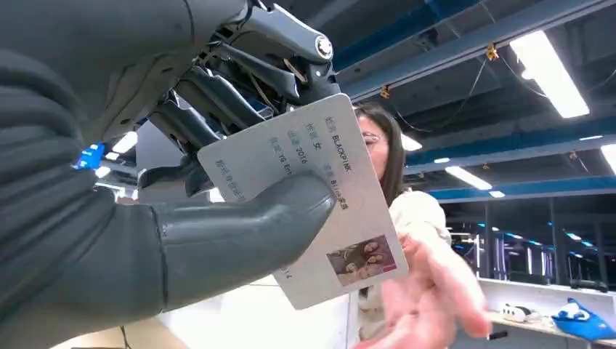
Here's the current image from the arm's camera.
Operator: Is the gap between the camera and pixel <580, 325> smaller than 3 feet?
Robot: No
